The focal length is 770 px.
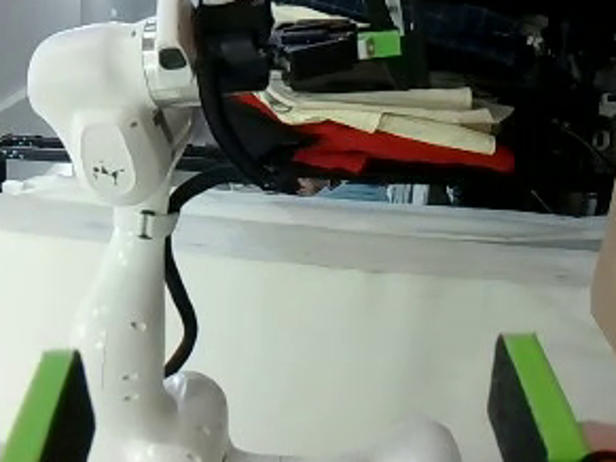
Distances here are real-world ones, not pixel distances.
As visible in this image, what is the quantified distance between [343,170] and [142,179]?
1449 millimetres

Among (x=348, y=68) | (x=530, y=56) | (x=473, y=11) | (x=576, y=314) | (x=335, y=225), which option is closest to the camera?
(x=348, y=68)

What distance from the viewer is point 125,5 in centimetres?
432.7

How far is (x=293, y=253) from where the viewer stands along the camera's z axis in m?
2.06

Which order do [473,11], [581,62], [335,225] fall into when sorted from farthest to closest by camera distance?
[581,62], [335,225], [473,11]

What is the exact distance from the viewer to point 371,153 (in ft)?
6.96

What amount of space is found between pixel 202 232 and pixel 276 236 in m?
0.21

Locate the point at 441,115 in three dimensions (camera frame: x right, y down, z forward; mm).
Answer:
(351, -298, 1980)

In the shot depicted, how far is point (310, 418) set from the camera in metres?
2.15

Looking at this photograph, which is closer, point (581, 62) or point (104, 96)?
point (104, 96)

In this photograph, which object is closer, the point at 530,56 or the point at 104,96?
the point at 104,96

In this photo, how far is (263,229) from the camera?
218.2 centimetres

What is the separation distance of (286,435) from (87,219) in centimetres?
82.8

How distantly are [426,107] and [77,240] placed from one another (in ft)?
3.14

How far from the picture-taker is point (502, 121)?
2.01 m

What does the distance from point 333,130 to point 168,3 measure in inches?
56.92

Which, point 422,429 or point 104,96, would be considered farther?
point 422,429

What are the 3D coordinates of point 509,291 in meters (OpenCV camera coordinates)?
(0.541, 0.170, 2.028)

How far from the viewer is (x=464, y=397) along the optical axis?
2.12 m

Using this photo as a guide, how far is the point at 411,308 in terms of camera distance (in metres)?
2.04

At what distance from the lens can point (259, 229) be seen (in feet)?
7.15

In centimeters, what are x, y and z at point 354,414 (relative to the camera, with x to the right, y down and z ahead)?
(13.3, 52.1, 213.9)

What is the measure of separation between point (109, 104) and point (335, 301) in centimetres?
141.4
